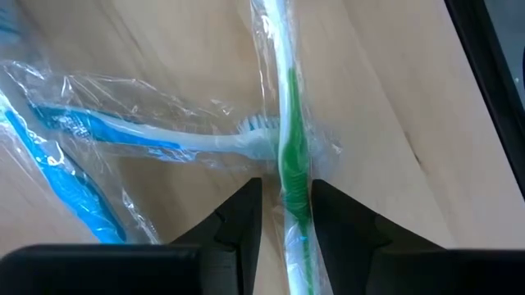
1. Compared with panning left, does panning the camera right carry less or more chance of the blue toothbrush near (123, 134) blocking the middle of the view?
less
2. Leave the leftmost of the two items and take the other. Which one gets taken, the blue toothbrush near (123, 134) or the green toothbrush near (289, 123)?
the green toothbrush
